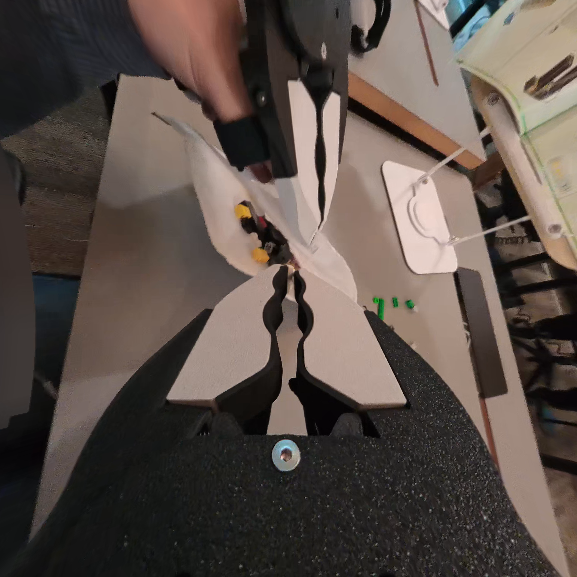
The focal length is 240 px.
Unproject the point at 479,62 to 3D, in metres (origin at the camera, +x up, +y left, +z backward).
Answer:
(0.292, -0.246, -0.312)

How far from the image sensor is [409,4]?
0.608 metres

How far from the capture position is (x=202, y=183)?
7.51 inches

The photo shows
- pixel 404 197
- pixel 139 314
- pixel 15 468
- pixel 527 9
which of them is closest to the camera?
pixel 139 314

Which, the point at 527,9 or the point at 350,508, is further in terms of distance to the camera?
the point at 527,9

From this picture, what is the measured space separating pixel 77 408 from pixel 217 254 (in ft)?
0.570

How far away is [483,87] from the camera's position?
1.090 feet

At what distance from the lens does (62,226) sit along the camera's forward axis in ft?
2.578

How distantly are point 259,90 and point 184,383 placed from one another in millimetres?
124

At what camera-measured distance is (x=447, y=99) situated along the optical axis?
57.6 cm

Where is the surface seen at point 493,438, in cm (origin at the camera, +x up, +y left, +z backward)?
(-26.4, -36.2, -42.6)

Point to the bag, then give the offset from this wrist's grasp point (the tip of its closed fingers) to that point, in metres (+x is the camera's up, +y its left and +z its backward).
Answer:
[218, 193], offset (0.068, 0.058, -0.057)

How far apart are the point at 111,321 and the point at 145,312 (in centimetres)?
2.6

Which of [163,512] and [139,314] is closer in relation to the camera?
[163,512]

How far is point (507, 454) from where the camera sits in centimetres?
43.4

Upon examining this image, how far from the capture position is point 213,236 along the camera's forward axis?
0.616 ft

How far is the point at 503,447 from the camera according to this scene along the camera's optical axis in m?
0.433

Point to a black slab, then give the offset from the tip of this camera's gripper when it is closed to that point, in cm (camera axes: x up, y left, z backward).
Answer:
(480,331), offset (-9.7, -38.9, -34.6)

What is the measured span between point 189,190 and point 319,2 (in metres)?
0.200
